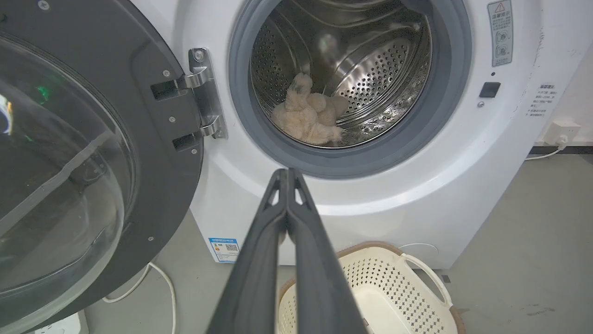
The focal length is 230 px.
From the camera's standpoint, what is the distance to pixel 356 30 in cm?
62.1

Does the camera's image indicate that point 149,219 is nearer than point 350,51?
Yes

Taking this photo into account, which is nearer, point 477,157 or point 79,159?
point 79,159

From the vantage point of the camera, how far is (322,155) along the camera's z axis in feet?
1.533

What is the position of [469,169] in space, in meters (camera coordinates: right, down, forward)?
(0.297, 0.013, 0.366)

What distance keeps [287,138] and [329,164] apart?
4.23 inches

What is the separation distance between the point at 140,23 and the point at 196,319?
23.56 inches

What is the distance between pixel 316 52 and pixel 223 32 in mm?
416

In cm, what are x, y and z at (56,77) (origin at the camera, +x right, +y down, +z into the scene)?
(-22.4, -8.0, 20.7)

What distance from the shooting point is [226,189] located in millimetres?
436

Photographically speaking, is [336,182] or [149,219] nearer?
[149,219]

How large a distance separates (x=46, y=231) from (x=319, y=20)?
2.268 feet

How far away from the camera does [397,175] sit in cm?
41.1

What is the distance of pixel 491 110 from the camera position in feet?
1.065

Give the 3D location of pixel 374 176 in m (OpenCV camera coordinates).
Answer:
(0.153, 0.028, 0.418)

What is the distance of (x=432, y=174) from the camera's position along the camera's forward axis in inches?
15.85

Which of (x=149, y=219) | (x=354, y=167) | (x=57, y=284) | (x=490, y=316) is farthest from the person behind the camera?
(x=490, y=316)

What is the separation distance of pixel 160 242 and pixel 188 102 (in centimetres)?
22.9

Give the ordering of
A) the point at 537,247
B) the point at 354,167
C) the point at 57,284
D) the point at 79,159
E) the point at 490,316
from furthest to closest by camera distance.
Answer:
the point at 537,247, the point at 490,316, the point at 354,167, the point at 57,284, the point at 79,159

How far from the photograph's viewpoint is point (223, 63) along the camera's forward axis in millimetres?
322

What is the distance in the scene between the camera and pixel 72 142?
0.607 feet

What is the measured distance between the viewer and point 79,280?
0.238 m

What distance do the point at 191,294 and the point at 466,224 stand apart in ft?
2.162
